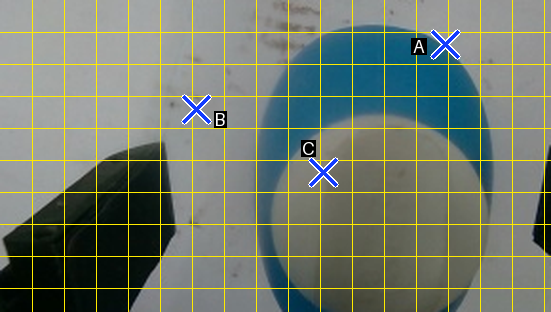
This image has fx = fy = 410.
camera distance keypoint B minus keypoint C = 8.1 inches
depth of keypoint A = 9.0 inches
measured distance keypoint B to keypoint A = 6.1 inches
